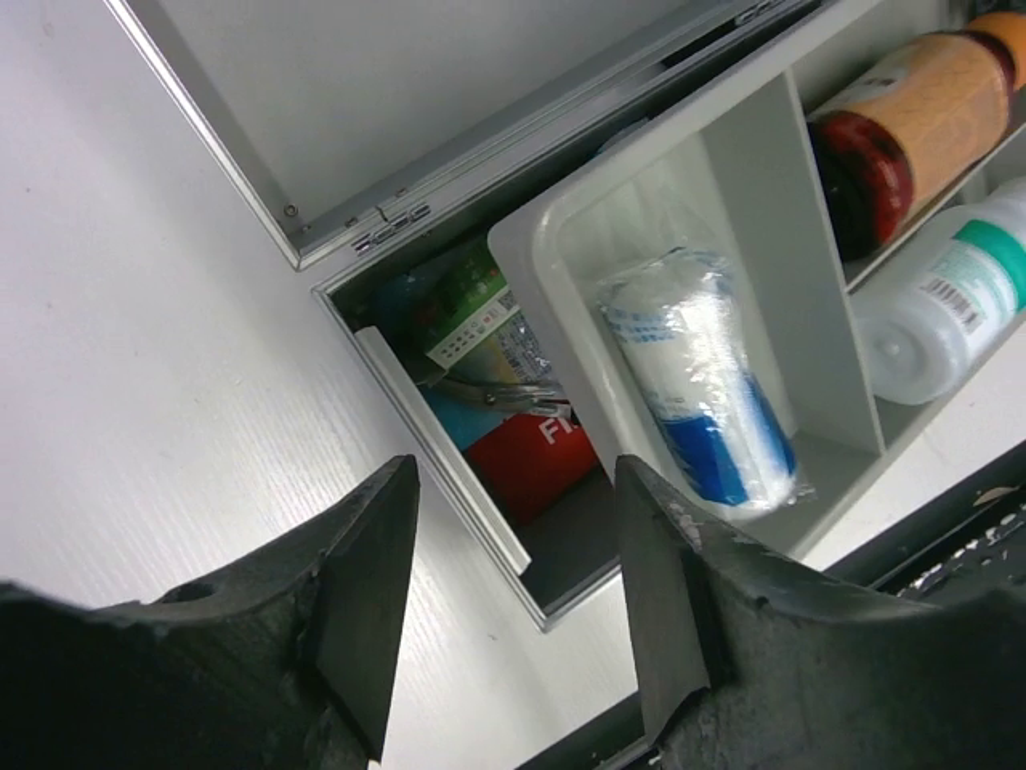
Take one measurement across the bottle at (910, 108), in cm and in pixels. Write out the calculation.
Actual span ≈ 4.3 cm
Edge pixels: (877, 65), (960, 173)
Apparent span = √((960 - 877)² + (173 - 65)²) = 136 px
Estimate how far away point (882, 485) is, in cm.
41.3
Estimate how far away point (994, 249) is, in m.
0.221
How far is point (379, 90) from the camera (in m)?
0.229
